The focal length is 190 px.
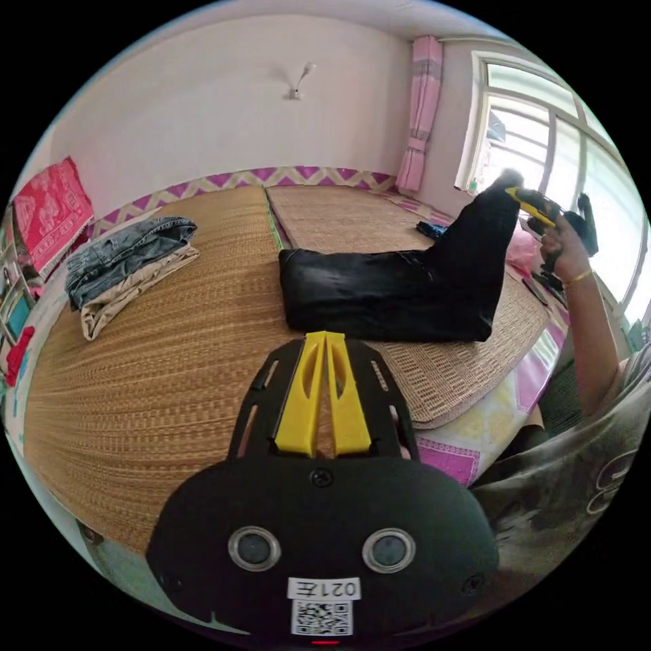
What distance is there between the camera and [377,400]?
0.256 ft

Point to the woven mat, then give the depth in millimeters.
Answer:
(169, 380), 259 millimeters

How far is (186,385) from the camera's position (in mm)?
258

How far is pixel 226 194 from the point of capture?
1.323m

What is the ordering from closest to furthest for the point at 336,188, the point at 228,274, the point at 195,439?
the point at 195,439 → the point at 228,274 → the point at 336,188

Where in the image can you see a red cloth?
(49, 210)

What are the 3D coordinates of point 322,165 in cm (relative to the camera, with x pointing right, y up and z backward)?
(-5.1, 192.5, -169.9)

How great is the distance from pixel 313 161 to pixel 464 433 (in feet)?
8.389

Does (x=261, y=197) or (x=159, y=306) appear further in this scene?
(x=261, y=197)

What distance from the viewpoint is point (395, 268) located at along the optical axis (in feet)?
1.740

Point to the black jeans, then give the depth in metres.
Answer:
[386,293], 0.435 metres

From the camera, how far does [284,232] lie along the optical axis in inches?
26.94

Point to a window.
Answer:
[542, 156]

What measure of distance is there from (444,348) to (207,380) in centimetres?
46.8

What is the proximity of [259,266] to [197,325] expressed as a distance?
0.244 meters

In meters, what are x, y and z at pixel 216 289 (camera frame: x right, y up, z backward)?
(-0.270, 0.107, -0.418)

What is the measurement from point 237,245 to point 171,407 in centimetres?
55.4

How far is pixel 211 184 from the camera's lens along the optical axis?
1433 mm

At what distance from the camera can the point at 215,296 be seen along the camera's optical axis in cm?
40.1

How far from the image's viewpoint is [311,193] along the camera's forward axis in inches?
55.00

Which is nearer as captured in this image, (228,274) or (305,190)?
(228,274)
